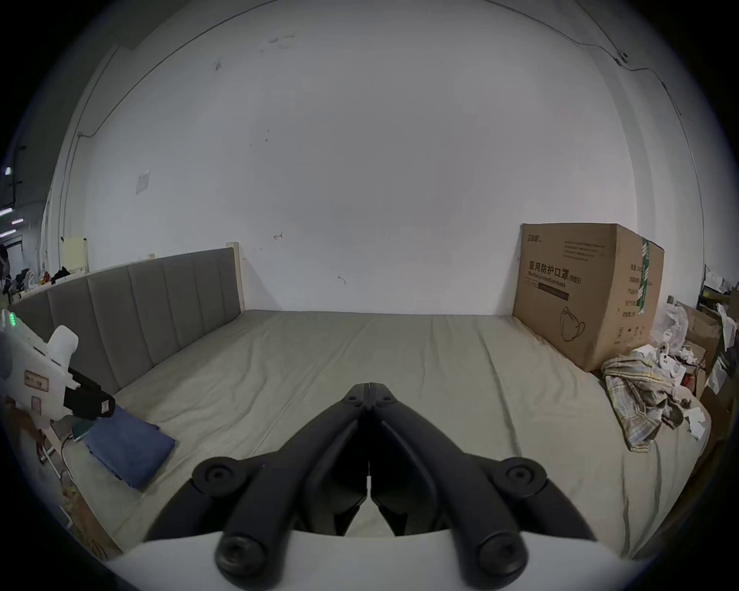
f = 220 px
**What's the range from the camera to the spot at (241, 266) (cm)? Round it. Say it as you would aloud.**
one hundred six centimetres

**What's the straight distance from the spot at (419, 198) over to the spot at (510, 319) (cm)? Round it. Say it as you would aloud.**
seventy-five centimetres

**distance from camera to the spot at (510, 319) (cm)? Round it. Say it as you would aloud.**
ninety-six centimetres

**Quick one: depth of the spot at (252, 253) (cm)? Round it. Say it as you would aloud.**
one hundred five centimetres

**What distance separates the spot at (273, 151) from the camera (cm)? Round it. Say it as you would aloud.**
ninety centimetres

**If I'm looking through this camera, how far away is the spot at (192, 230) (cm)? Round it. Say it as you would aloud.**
one hundred two centimetres

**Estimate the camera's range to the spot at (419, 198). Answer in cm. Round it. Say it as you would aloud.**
ninety-four centimetres

